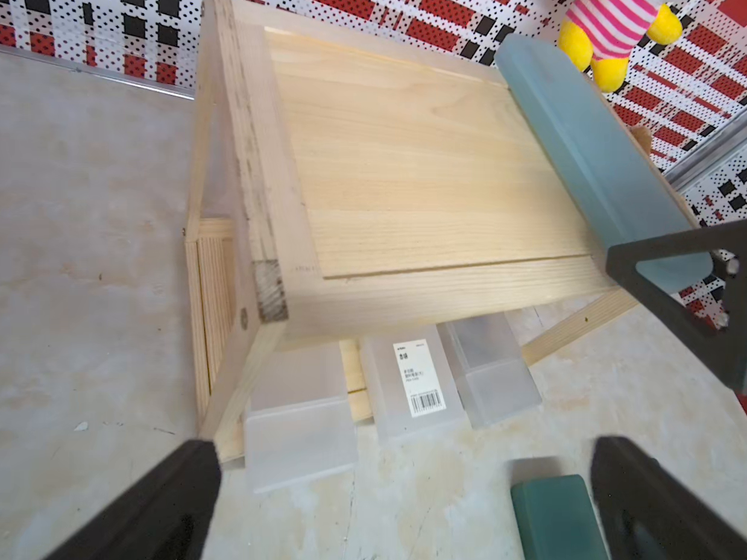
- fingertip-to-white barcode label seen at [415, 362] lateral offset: right by 0.010 m
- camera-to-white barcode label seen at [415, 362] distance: 0.341 m
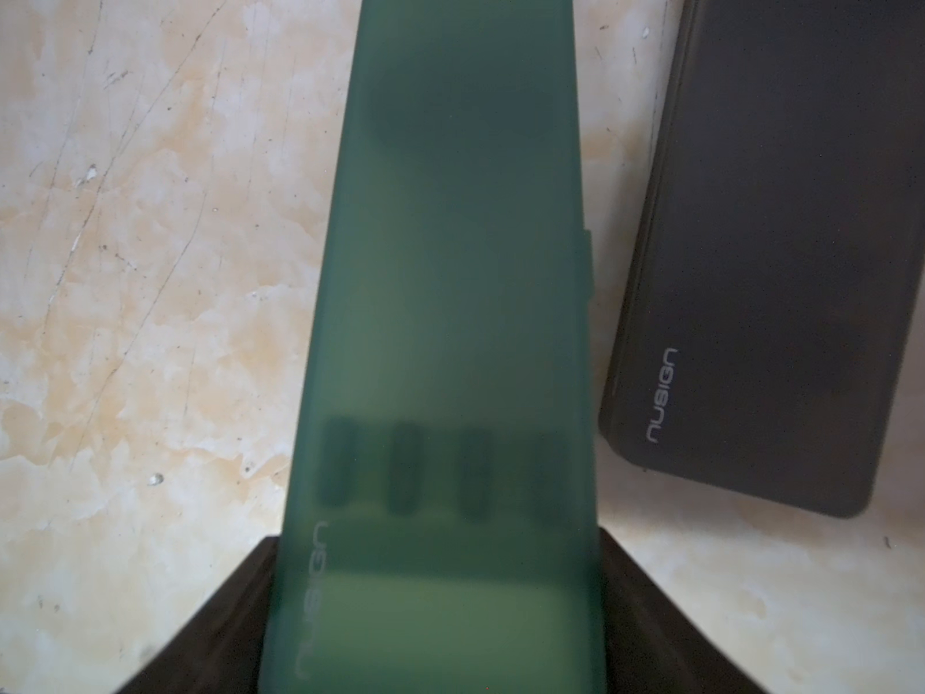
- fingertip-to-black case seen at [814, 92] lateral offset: right by 0.112 m
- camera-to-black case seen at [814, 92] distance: 0.113 m
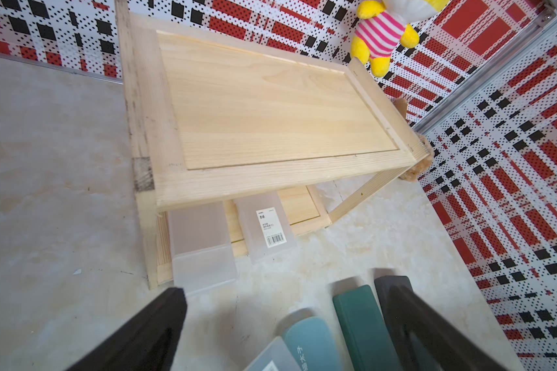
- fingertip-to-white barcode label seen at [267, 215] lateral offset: left by 0.027 m
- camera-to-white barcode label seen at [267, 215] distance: 0.342 m
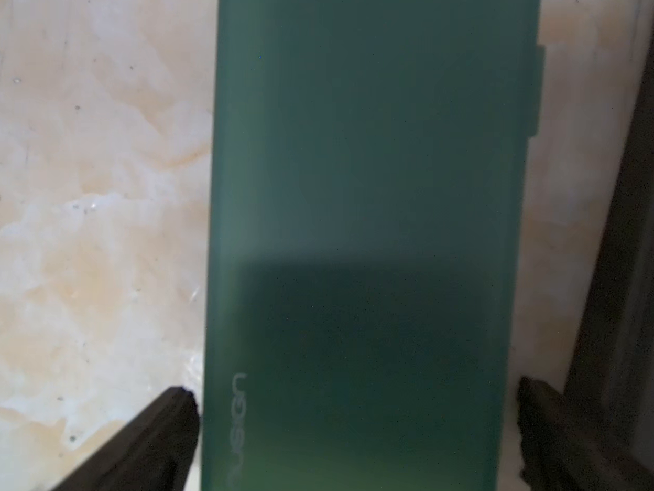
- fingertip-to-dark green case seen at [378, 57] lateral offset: right by 0.006 m
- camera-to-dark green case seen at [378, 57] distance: 0.082 m
